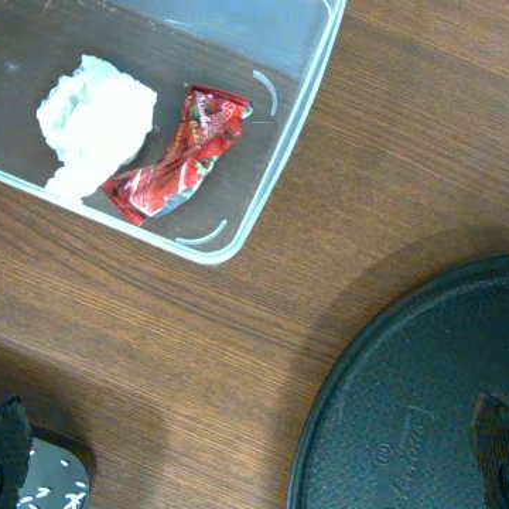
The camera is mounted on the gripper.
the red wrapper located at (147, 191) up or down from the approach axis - down
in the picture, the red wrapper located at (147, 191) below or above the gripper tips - above
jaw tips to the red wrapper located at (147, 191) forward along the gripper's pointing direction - 21 centimetres
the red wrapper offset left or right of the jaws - 7 centimetres left
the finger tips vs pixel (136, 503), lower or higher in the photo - higher
